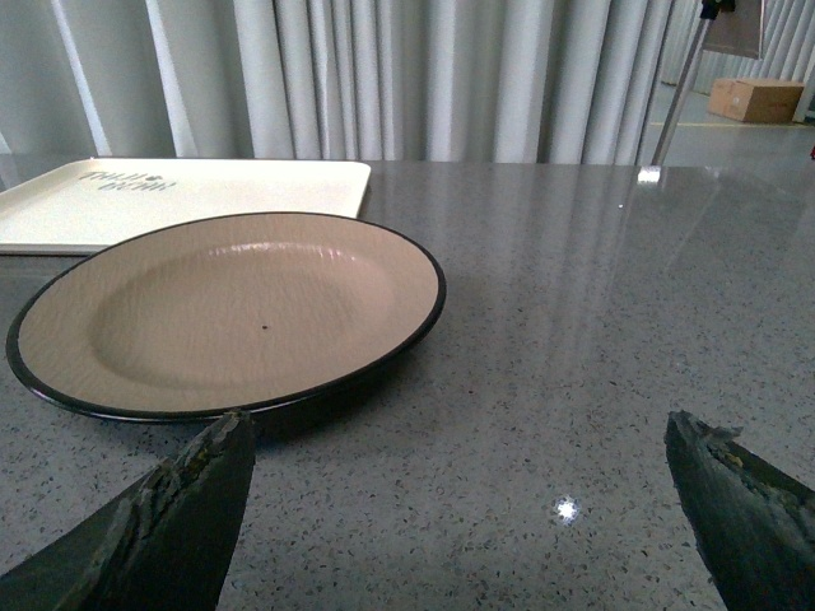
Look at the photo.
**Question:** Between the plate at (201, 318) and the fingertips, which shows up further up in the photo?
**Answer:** The plate at (201, 318) is further up in the photo.

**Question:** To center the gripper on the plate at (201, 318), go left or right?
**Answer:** The plate at (201, 318)? left.

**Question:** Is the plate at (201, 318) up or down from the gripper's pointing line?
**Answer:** The gripper should go down.

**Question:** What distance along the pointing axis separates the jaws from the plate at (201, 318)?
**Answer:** I'd say 18.3 cm.

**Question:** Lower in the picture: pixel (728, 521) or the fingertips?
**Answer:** Pixel (728, 521) is lower in the picture.

